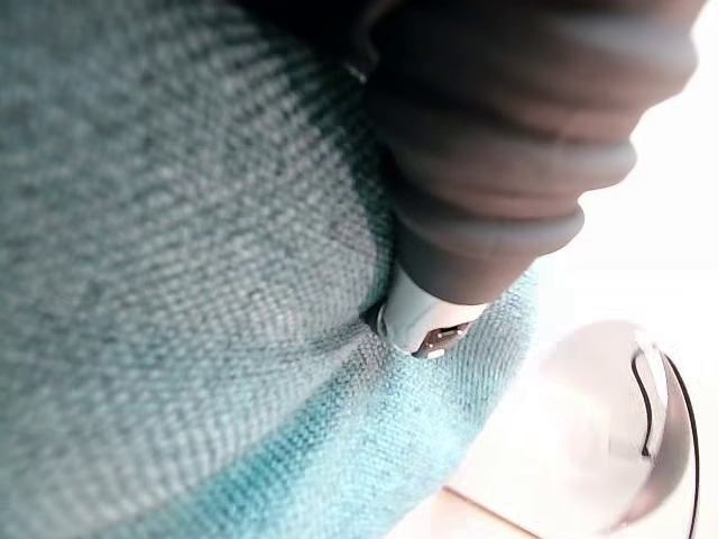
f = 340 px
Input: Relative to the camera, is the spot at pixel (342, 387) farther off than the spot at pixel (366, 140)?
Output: yes
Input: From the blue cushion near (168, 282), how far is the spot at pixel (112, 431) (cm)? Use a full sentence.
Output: Measured point to point, the blue cushion near (168, 282) and the spot at pixel (112, 431) are 2.9 cm apart.
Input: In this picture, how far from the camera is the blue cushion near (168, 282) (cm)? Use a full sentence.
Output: The estimated depth of the blue cushion near (168, 282) from the camera is 6.1 cm.
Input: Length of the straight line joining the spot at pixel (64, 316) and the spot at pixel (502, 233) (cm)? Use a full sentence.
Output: The actual distance between the spot at pixel (64, 316) and the spot at pixel (502, 233) is close to 7.7 cm.
